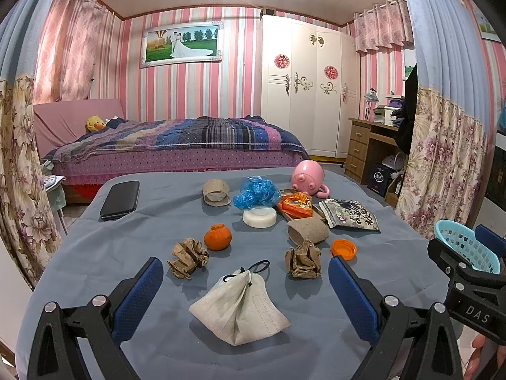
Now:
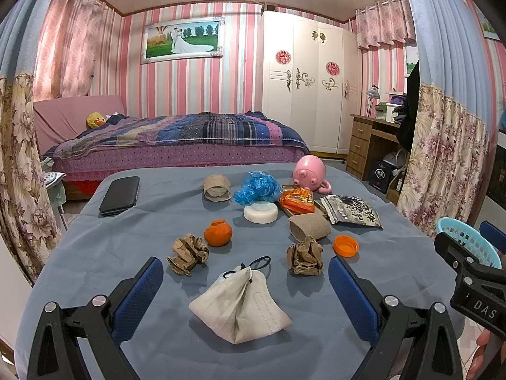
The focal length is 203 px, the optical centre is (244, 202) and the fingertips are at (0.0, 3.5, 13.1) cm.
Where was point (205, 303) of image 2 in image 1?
[205, 306]
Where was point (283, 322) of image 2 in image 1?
[282, 324]
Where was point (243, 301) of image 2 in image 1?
[243, 303]
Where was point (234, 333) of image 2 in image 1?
[233, 335]
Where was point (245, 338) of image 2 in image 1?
[244, 340]
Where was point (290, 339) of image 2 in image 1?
[288, 340]
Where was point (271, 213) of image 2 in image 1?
[270, 218]
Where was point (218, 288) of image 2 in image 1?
[218, 291]
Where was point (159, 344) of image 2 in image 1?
[160, 346]
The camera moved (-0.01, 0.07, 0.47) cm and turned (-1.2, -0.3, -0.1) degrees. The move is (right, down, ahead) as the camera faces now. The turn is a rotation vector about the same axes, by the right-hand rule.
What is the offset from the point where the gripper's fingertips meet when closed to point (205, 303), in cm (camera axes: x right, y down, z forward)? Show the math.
In image 1: (205, 306)
Lens distortion: too large to triangulate
Depth ~ 17.1 cm
Right of the camera ~ -3.7 cm
Down from the camera ~ 9.5 cm
Offset = (right, down, depth) - fingertips = (-3.7, 9.5, 17.1) - (0.0, 3.5, 13.1) = (-3.7, 6.0, 4.0) cm
Between the fingers? no
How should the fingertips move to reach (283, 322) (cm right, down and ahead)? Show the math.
In image 1: (282, 324)
Lens distortion: too large to triangulate
Depth ~ 16.2 cm
Right of the camera ~ 3.7 cm
Down from the camera ~ 11.2 cm
Offset = (right, down, depth) - fingertips = (3.7, 11.2, 16.2) - (0.0, 3.5, 13.1) = (3.7, 7.7, 3.1) cm
Between the fingers? no
